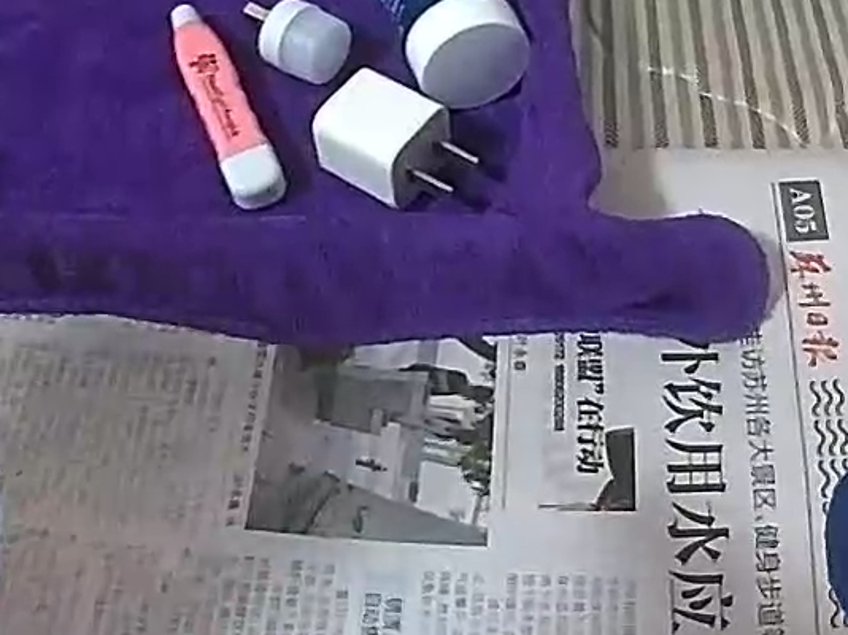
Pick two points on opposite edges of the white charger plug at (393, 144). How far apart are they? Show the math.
Physical size: about 3.1 cm
Opposite edges: (367, 192), (421, 95)
Size in the image = sqrt((421 - 367)^2 + (192 - 95)^2) = 111 px
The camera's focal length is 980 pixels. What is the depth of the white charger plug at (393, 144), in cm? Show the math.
Depth = focal length * physical size / size in the image = 980 * 3.1 / 111 = 27.4 cm
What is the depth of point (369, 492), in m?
0.235
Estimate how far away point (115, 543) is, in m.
0.228
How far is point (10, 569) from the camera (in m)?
0.223
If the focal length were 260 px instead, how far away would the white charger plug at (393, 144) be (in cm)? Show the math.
Depth = focal length * physical size / size in the image = 260 * 3.1 / 111 = 7.3 cm
